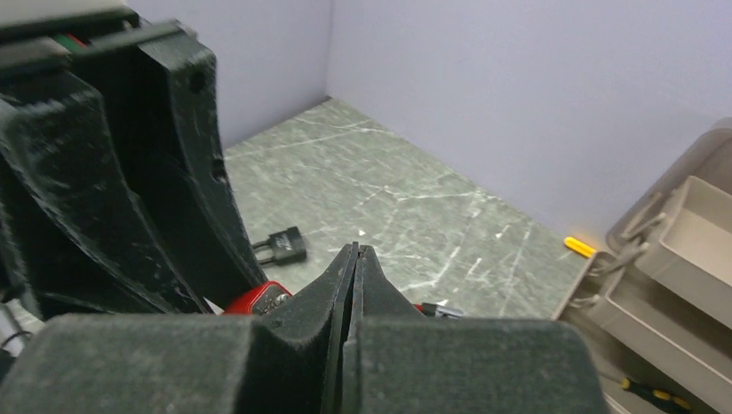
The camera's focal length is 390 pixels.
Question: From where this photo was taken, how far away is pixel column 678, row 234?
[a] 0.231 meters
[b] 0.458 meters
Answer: [b] 0.458 meters

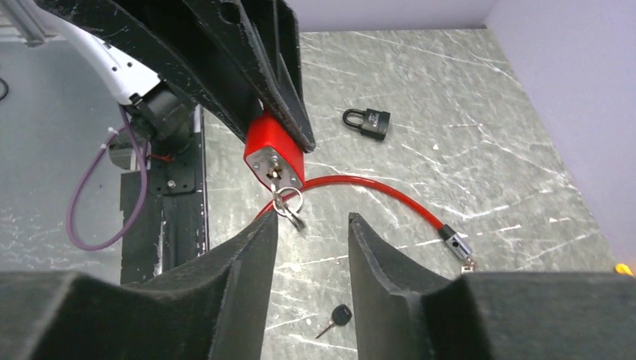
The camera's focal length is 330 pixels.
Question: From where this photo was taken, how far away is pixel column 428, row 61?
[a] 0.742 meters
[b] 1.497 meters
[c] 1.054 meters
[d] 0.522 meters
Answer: [a] 0.742 meters

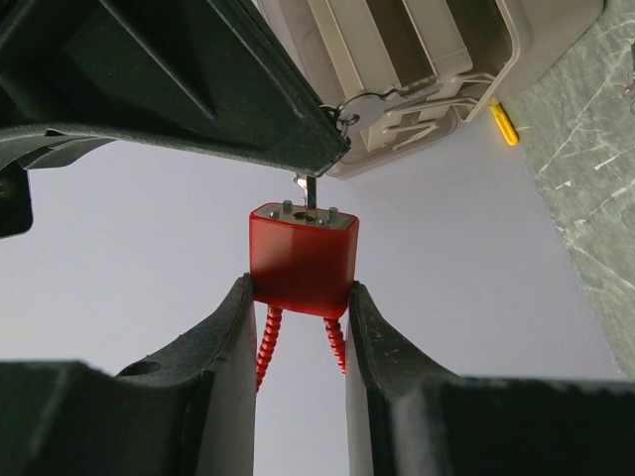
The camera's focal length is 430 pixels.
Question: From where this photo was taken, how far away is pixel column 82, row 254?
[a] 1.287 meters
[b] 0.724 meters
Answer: [b] 0.724 meters

